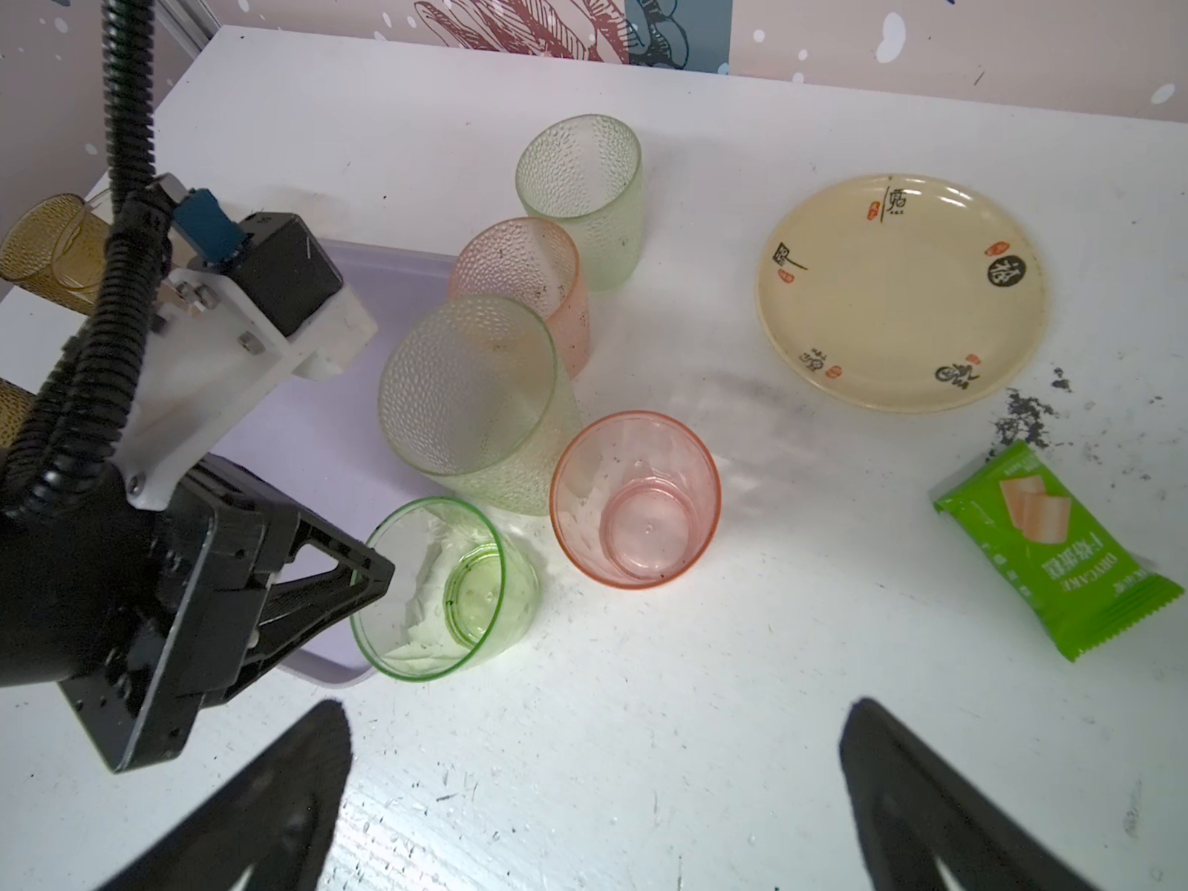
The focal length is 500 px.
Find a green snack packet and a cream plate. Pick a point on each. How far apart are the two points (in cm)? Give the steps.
Green snack packet: pixel (1051, 548), depth ~ 22.7 cm
Cream plate: pixel (901, 294), depth ~ 30.0 cm
Gap across the image ~ 13.0 cm
Depth gap = 30.0 - 22.7 = 7.3 cm
Distance = sqrt(gap across the image**2 + depth gap**2) = sqrt(13.0**2 + 7.3**2) = 14.9 cm
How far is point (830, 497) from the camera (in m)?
0.27
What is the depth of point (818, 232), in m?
0.32
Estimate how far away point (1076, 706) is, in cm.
22.1
